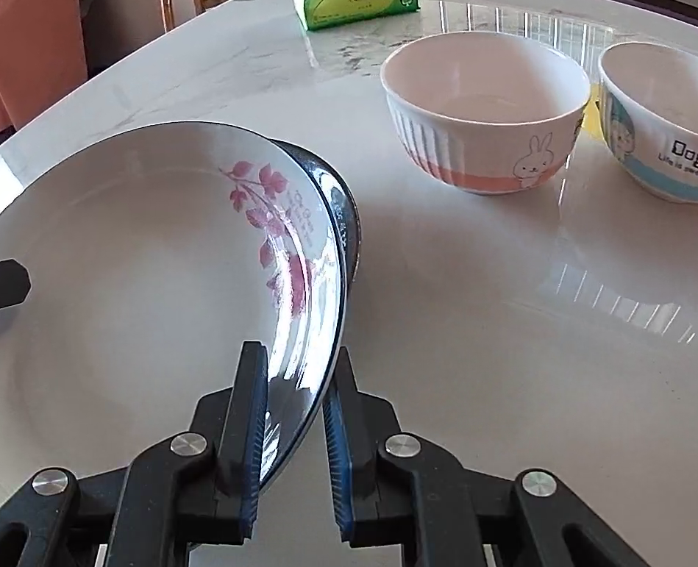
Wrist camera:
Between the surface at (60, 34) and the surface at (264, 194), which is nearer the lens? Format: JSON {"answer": "surface at (264, 194)"}
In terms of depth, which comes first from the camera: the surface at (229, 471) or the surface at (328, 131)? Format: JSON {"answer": "surface at (229, 471)"}
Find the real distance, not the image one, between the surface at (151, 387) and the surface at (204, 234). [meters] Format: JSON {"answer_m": 0.063}
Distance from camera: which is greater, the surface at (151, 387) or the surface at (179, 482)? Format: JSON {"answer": "surface at (151, 387)"}
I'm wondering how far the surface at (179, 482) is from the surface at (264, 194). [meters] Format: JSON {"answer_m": 0.111}
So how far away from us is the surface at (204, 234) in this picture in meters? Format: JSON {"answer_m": 0.166}
